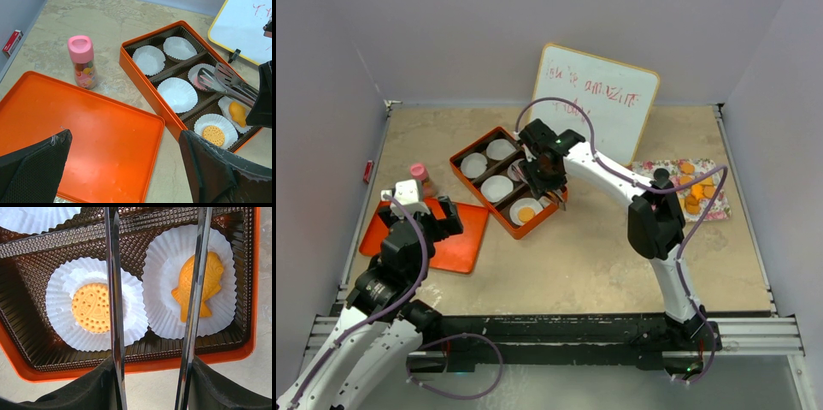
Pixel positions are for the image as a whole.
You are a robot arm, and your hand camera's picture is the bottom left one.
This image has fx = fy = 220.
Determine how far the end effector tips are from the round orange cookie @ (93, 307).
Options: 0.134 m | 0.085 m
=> 0.085 m
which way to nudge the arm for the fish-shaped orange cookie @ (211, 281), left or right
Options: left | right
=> right
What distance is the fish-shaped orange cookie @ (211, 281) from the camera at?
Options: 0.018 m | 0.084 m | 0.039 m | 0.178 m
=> 0.178 m
